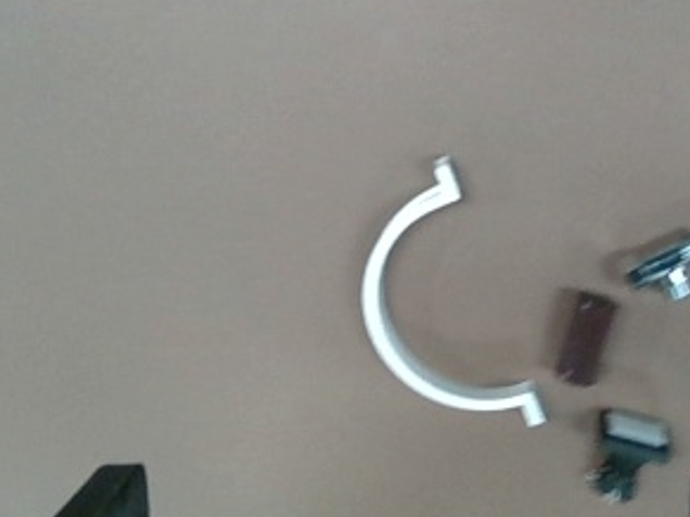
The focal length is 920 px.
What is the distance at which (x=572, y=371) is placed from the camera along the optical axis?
63.2cm

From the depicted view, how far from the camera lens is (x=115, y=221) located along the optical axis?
0.691m

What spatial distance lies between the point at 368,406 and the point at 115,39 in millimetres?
318

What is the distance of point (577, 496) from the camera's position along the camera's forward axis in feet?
2.252

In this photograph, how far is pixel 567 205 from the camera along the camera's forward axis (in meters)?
0.626

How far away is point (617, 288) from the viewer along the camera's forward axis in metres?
0.636

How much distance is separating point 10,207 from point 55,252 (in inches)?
1.78

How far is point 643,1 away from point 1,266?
0.499 metres

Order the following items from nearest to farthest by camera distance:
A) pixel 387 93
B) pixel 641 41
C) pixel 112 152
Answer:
pixel 641 41, pixel 387 93, pixel 112 152

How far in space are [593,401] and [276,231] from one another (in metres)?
0.261

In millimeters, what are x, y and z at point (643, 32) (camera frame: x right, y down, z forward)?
(199, -151, 583)

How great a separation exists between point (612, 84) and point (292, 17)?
22.2 cm

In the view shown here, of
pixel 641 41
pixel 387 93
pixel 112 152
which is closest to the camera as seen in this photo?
pixel 641 41

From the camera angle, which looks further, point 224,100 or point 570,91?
point 224,100

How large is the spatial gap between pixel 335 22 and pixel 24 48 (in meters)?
0.220

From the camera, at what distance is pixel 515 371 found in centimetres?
66.7

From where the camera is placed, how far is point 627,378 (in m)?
0.653

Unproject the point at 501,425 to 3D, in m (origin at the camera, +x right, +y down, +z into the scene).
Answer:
(0.116, 0.122, 0.681)

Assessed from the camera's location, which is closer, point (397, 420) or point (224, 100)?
point (224, 100)

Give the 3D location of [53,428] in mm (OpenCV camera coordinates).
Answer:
(-217, 126, 747)

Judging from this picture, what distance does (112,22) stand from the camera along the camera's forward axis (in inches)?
25.55

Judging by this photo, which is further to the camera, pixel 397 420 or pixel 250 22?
pixel 397 420

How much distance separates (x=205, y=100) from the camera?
0.653m
